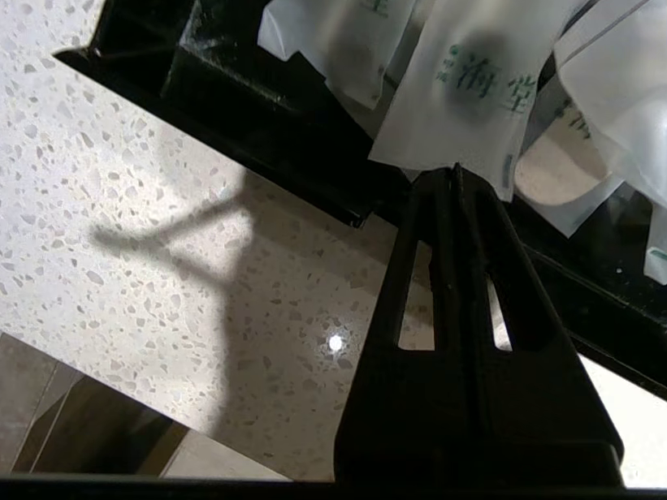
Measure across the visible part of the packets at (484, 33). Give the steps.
Physical span ~ 3.1 cm
Endpoints: (429, 12), (546, 57)
Span in pixels = sqrt((546 - 429)**2 + (57 - 12)**2) = 125 px
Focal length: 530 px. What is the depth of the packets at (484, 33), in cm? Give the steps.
Depth = focal length * physical span / span in pixels = 530 * 3.1 / 125 = 13.1 cm
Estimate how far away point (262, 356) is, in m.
0.21
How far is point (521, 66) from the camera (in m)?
0.13
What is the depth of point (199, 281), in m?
0.20
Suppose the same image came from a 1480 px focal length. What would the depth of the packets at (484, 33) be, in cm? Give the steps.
Depth = focal length * physical span / span in pixels = 1480 * 3.1 / 125 = 36.7 cm
